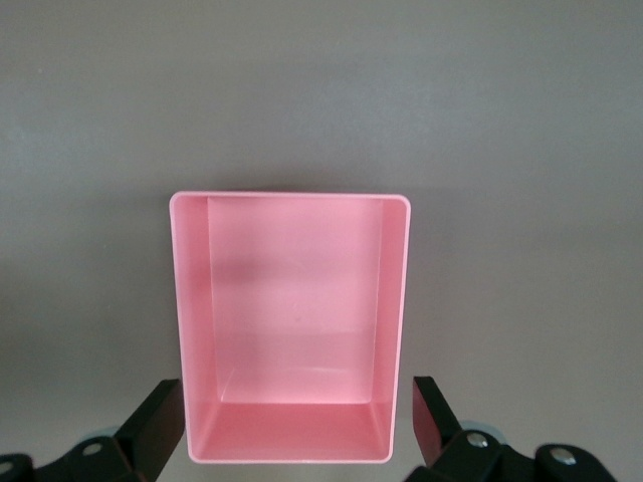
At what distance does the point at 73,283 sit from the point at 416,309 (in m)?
0.45

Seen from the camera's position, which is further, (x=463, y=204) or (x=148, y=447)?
(x=463, y=204)

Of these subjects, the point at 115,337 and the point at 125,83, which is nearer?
the point at 125,83

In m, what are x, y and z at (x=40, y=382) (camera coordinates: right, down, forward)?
(-0.395, 0.195, 0.537)

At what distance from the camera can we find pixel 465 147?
18.45 inches

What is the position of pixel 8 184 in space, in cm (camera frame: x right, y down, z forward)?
(-38.6, -7.1, 47.1)

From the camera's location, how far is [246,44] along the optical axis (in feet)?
1.44

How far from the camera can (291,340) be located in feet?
1.75

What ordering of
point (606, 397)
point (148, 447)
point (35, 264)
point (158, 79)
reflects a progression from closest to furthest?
point (148, 447)
point (158, 79)
point (35, 264)
point (606, 397)

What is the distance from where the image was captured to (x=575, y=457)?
9.3cm

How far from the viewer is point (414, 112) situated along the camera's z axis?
458 millimetres

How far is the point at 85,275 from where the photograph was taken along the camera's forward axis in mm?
501

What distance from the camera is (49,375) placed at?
53.4cm

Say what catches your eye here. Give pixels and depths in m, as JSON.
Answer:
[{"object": "pink bin", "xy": [291, 207], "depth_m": 0.486}]

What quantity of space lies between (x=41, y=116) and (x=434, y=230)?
492 millimetres

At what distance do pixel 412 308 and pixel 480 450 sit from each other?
429mm

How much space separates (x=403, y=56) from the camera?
1.454 feet

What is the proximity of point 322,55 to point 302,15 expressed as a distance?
4.7cm
